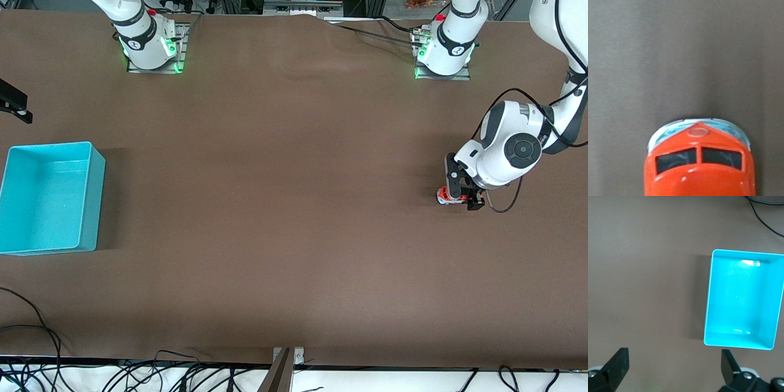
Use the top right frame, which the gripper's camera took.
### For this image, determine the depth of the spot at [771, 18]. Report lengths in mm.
189

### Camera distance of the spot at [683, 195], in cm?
15.0

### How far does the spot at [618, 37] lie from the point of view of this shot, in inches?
7.6

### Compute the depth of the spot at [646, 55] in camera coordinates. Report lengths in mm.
193

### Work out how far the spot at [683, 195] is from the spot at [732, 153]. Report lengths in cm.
2.8

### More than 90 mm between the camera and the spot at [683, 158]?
yes

